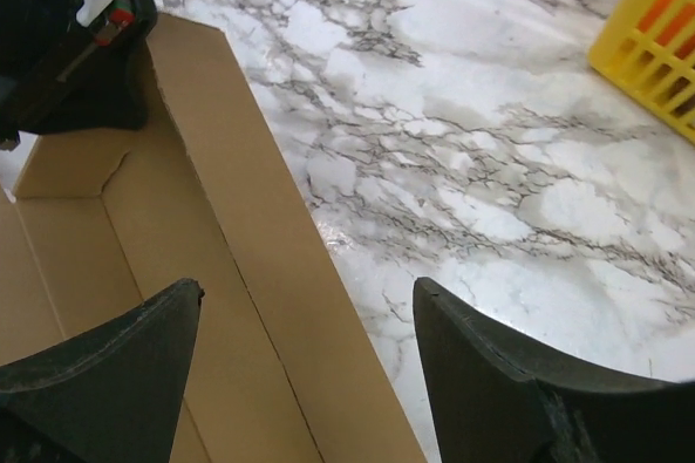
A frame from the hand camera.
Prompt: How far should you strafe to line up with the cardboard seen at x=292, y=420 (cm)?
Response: 1.2 centimetres left

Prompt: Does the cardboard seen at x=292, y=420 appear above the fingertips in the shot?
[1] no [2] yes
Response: 1

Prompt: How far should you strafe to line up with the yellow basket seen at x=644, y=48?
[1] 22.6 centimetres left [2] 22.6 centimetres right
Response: 2

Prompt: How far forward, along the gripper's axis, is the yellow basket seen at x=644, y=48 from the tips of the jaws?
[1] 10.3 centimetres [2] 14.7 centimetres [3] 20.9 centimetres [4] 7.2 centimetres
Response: 3

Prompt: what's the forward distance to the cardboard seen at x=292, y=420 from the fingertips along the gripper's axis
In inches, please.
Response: 0.3 inches

